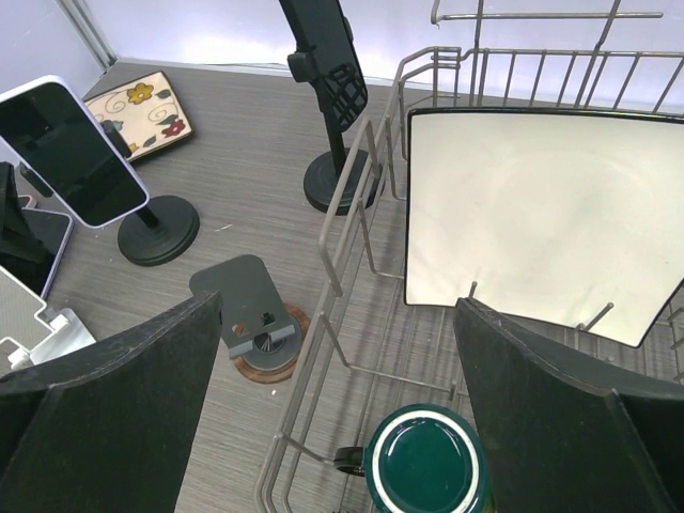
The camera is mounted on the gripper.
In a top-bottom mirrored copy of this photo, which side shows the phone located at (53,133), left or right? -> left
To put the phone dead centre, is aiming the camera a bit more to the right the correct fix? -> no
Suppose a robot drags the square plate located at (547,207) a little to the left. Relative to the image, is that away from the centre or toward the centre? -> toward the centre
